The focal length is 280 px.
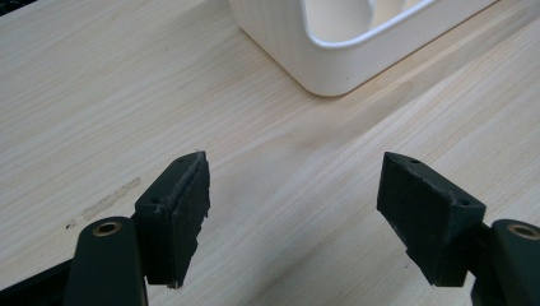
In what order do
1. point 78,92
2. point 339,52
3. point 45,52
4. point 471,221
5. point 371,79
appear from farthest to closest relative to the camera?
point 45,52 → point 78,92 → point 371,79 → point 339,52 → point 471,221

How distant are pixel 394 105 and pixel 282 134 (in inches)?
2.95

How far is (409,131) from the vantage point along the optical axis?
0.167m

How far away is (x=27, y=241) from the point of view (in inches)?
6.48

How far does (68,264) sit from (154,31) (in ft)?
0.806

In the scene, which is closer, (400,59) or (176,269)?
(176,269)

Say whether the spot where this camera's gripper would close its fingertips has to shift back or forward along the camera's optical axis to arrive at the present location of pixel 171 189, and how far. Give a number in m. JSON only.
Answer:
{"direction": "back", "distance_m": 0.038}

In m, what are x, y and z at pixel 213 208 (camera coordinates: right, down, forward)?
(-0.033, 0.032, 0.159)

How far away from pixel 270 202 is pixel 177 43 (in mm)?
171

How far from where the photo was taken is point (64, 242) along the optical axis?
16.1 centimetres

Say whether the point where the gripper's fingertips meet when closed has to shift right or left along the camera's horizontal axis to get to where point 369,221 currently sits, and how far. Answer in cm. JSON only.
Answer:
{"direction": "right", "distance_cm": 4.2}

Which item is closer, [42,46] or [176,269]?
[176,269]

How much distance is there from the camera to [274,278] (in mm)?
136

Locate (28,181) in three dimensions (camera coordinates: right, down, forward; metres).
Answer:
(-0.165, 0.019, 0.187)

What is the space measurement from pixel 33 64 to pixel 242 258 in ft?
0.897

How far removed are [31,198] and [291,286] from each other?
17.7 cm

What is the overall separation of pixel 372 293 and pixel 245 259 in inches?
2.48

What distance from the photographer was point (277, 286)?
13.4 cm

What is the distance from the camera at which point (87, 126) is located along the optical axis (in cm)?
20.6

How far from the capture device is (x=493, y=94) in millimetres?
172

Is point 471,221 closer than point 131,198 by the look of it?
Yes

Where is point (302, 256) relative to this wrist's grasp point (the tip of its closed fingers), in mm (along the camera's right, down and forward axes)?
(7, 45, 26)

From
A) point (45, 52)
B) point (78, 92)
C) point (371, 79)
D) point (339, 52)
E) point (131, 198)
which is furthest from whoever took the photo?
point (45, 52)

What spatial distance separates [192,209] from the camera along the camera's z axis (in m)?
0.086

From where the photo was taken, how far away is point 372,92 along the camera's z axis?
18.6 centimetres

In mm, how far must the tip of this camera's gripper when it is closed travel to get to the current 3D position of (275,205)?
47

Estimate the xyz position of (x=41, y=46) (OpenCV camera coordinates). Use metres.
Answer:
(-0.225, -0.105, 0.270)
